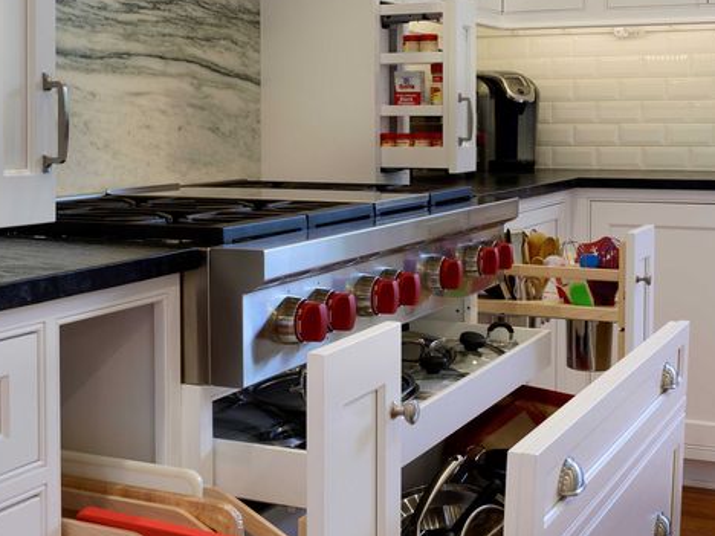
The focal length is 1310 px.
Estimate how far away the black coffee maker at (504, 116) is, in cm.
415.6
